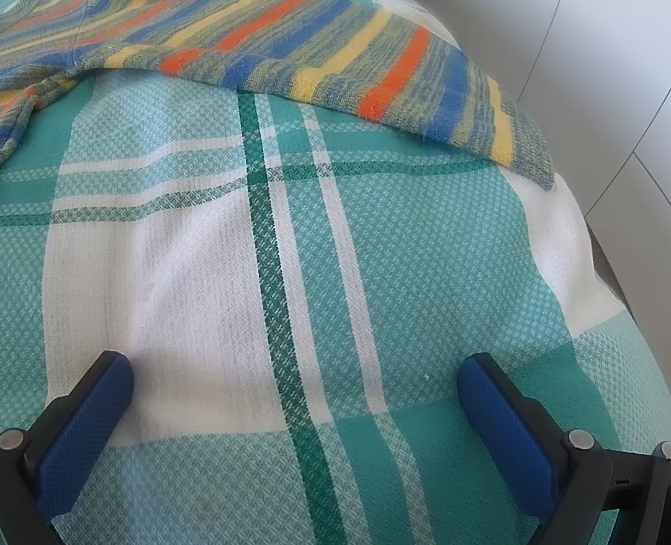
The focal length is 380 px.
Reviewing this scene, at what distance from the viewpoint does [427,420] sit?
96 mm

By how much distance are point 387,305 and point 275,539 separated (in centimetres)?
6.9

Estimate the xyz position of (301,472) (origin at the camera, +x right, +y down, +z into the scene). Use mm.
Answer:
(-7, 47, 81)

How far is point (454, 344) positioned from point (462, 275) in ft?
0.078

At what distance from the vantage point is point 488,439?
8.5 cm

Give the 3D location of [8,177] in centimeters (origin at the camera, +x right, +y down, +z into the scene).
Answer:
(-13.0, -3.6, 10.7)

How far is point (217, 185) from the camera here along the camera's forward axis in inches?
4.65

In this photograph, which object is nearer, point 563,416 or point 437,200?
point 563,416

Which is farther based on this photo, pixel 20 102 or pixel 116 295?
pixel 20 102

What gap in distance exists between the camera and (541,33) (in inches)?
29.87

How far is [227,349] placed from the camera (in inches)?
3.61

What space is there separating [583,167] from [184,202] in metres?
0.942

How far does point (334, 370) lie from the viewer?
9.6 centimetres

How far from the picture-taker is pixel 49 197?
107 mm

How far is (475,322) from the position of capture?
11.3cm

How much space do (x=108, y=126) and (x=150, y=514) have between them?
0.463 ft

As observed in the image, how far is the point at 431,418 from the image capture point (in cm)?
9.7

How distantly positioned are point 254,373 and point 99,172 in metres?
0.092

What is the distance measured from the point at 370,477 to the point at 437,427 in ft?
0.077

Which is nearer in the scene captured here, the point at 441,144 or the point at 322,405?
the point at 322,405

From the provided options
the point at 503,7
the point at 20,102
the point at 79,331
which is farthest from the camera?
the point at 503,7

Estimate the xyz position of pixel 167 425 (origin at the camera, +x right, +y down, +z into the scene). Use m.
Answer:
(-0.039, 0.037, 0.080)

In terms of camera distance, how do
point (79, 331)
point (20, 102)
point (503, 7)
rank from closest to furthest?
point (79, 331) → point (20, 102) → point (503, 7)
